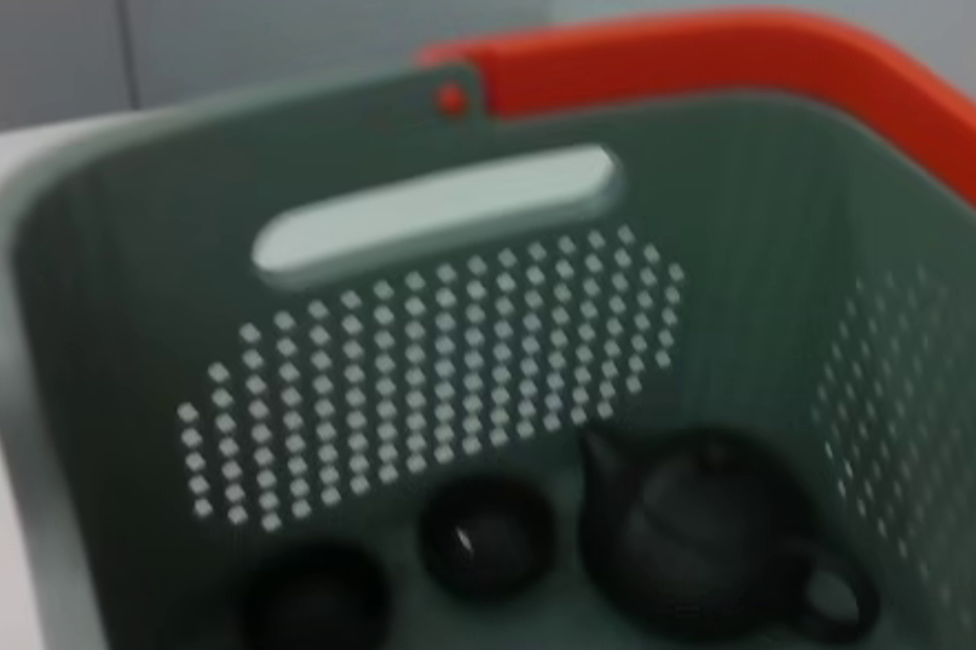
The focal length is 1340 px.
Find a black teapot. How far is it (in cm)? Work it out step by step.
Pixel: (700, 544)
Edge pixels: (728, 638), (732, 433)
Apparent span = √((732 - 728)² + (638 - 433)²) = 205 px
Physical span ≈ 6.7 cm
Distance = focal length · physical span / apparent span = 1340 · 6.7 / 205 = 43.8 cm
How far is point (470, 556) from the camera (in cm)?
44.4
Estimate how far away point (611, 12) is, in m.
0.649
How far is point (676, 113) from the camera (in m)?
0.416
